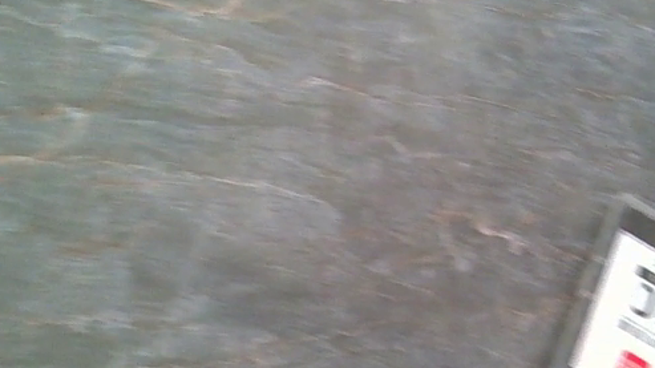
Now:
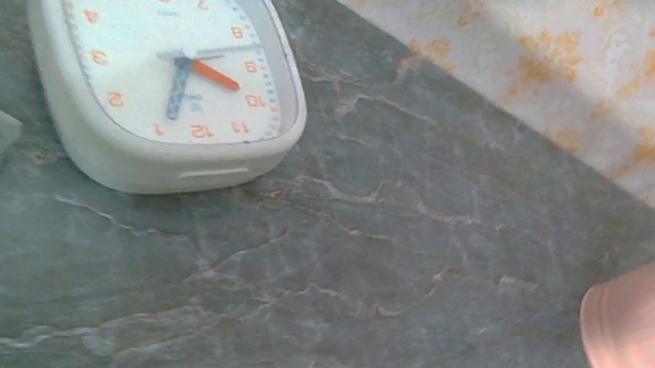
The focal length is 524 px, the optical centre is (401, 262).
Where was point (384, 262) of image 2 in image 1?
out of view
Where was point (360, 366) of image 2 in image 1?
out of view
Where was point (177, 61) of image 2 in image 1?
out of view
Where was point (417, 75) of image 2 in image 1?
out of view
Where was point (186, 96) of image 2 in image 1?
out of view
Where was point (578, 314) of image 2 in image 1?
out of view
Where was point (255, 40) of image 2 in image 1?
out of view
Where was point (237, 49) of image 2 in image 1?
out of view
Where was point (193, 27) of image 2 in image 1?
out of view
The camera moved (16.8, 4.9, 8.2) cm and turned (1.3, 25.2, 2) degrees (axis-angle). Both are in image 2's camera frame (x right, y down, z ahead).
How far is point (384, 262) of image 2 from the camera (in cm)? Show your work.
In image 1: out of view, so can't triangulate
Depth ≈ 26.7 cm
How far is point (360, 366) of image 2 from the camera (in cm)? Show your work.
In image 1: out of view, so can't triangulate
Depth ≈ 23.3 cm
